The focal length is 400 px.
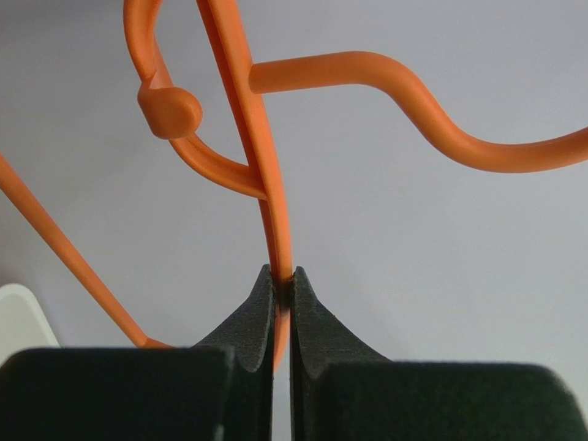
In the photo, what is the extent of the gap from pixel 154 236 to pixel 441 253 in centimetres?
29.5

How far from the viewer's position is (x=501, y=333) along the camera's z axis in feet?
1.529

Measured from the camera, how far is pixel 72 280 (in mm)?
439

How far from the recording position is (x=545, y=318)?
458 mm

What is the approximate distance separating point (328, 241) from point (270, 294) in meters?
0.292

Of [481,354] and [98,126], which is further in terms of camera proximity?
[481,354]

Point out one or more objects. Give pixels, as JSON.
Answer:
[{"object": "orange hanger", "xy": [255, 129]}]

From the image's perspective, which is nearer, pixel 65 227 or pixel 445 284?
pixel 65 227

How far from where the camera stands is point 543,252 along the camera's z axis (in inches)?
16.42

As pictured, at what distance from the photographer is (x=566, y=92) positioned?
347 millimetres

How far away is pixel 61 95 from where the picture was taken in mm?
334

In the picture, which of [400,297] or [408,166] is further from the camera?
[400,297]

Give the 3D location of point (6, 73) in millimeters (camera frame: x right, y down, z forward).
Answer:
(-242, -124, 327)

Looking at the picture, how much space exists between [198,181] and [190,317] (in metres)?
0.177

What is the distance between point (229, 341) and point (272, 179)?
0.047m

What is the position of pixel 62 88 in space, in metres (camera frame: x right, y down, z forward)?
(-0.196, -0.112, 0.331)

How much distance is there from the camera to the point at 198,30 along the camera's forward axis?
0.305 metres

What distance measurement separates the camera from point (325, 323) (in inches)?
3.65
